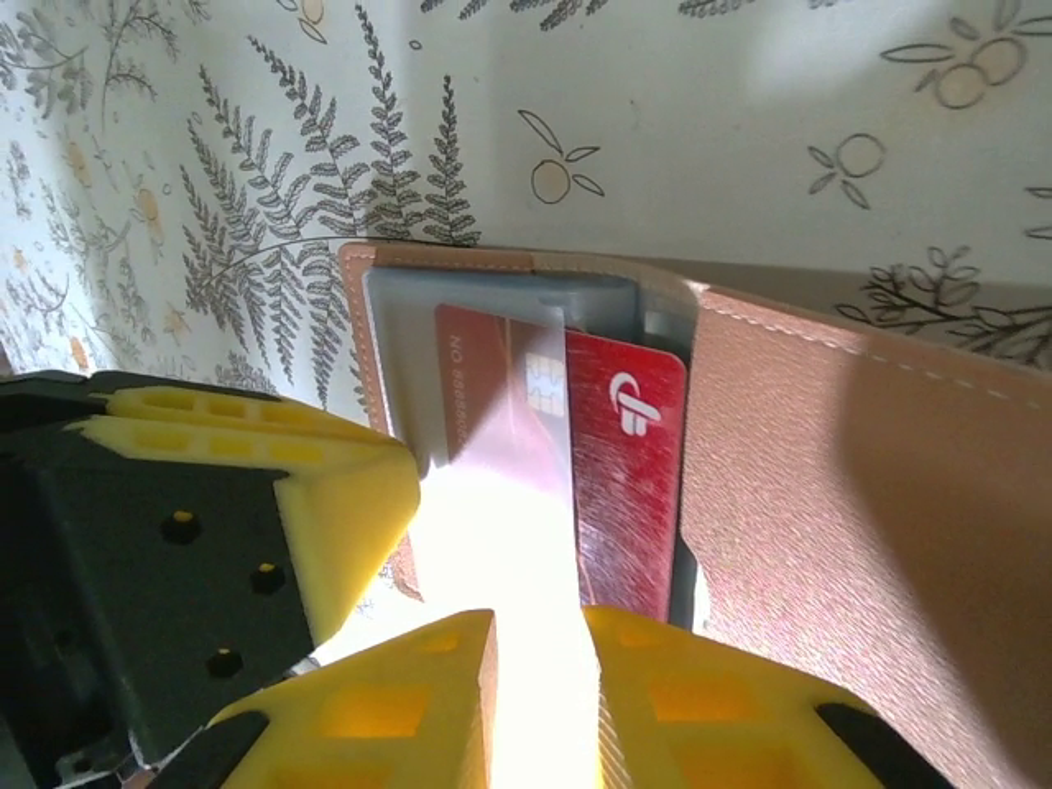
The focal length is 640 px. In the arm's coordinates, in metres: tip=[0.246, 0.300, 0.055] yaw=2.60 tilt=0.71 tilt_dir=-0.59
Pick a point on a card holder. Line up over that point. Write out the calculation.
Card holder: pixel (867, 502)
Going straight down, the gripper lands at: (638, 548)
Error right in the picture ≈ 0.034 m
Error up in the picture ≈ 0.025 m
Picture right, in the arm's axes = (cos(yaw), sin(yaw)) = (cos(2.60), sin(2.60)) = (-0.857, 0.516)
Picture up, in the arm's axes = (-sin(yaw), cos(yaw)) = (-0.516, -0.857)
Move = error right × picture right + error up × picture up = 0.034 × (-0.857, 0.516) + 0.025 × (-0.516, -0.857) = (-0.042, -0.004) m
New position = tip + move = (0.246, 0.300) + (-0.042, -0.004) = (0.204, 0.296) m
Distance to move = √((-0.042)² + (-0.004)²) = 0.042 m
Lined up before moving (within 0.02 m)? 0.042 ≥ 0.02, so no
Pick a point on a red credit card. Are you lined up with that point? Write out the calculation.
Red credit card: pixel (627, 387)
Going straight down, the gripper lands at: (638, 548)
Error right in the picture ≈ -0.004 m
Error up in the picture ≈ 0.029 m
Picture right, in the arm's axes = (cos(yaw), sin(yaw)) = (cos(2.60), sin(2.60)) = (-0.857, 0.516)
Picture up, in the arm's axes = (-sin(yaw), cos(yaw)) = (-0.516, -0.857)
Move = error right × picture right + error up × picture up = -0.004 × (-0.857, 0.516) + 0.029 × (-0.516, -0.857) = (-0.012, -0.027) m
New position = tip + move = (0.246, 0.300) + (-0.012, -0.027) = (0.234, 0.273) m
Distance to move = √((-0.012)² + (-0.027)²) = 0.030 m
Lined up (within 0.02 m)? 0.030 ≥ 0.02, so no
